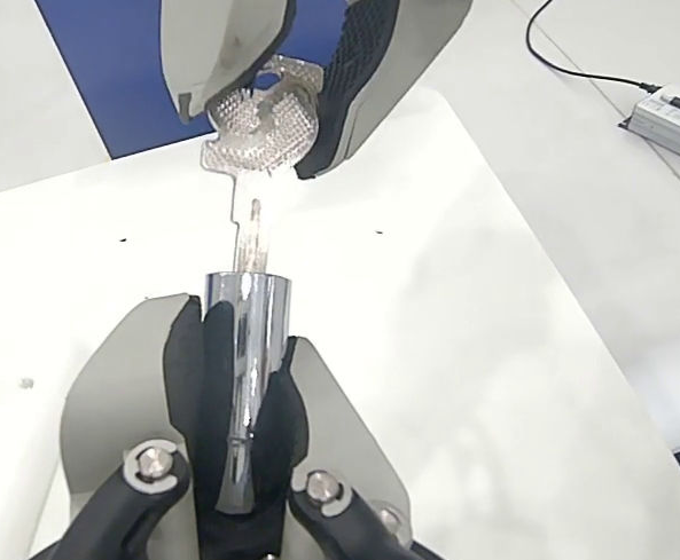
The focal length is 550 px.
Operator: What distance is the lock near (247, 377) from the camera at, in inches? Round it. Just the number.
Robot: 4
Operator: What distance is the spot at pixel (120, 0) from the camera at, in inches? Round it. Just the number.
Robot: 23
Operator: What distance is the spot at pixel (159, 541) from the camera at, in inches? Round it. Just the number.
Robot: 3
Operator: What distance is the spot at pixel (646, 297) from the camera at, in inches? Round it. Just the number.
Robot: 48
Operator: What distance is the spot at pixel (317, 546) from the camera at, in inches? Round it. Just the number.
Robot: 3
Operator: What distance is the spot at pixel (173, 215) from the camera at, in inches? Round it. Just the number.
Robot: 22
Operator: Less than 200 inches from the camera: is that where the spot at pixel (500, 37) is?
Robot: yes
Operator: how far away is the spot at pixel (600, 369) from the camera in this shot
(Unit: inches) Round it. Just the number.
Robot: 16
